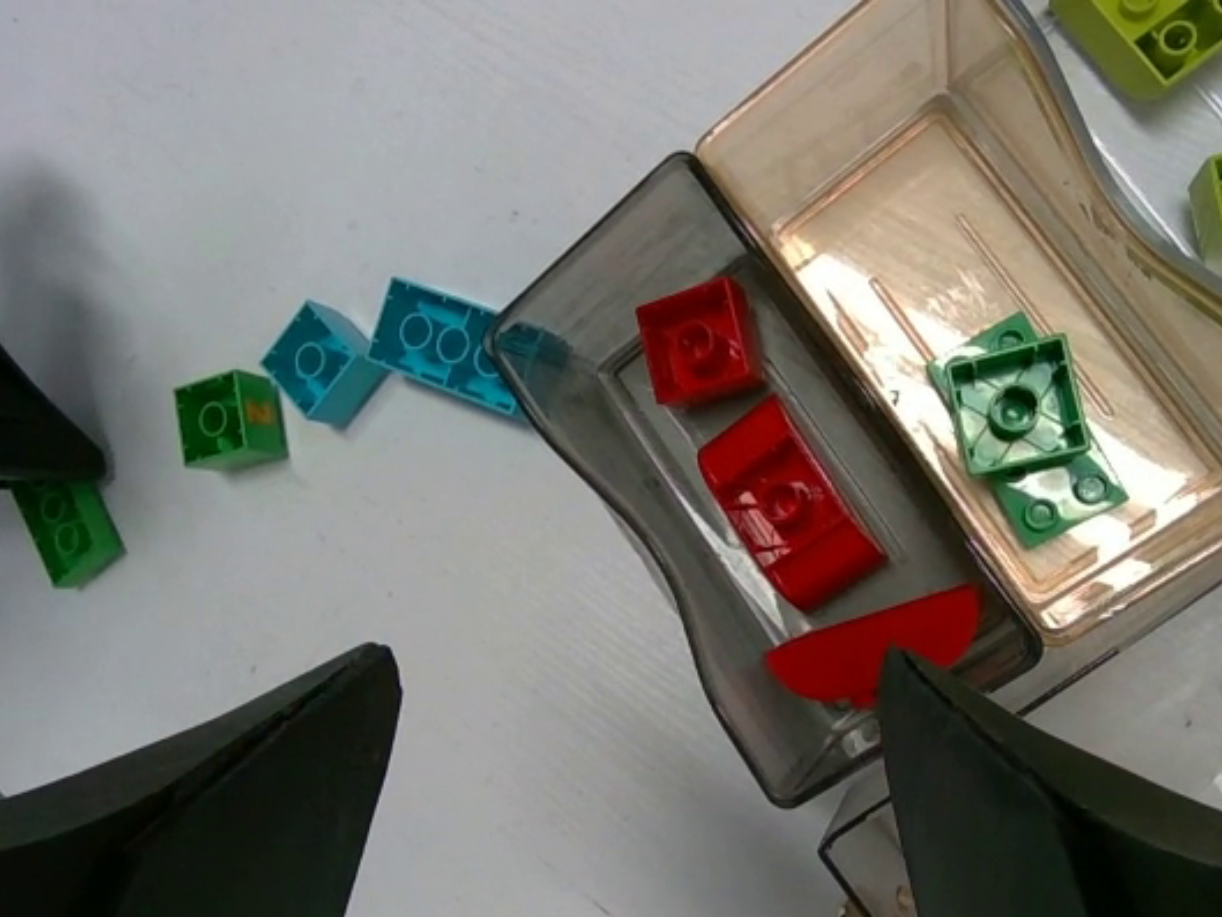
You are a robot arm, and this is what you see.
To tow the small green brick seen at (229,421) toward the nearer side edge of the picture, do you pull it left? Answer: yes
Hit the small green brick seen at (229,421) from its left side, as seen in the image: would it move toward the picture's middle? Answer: yes
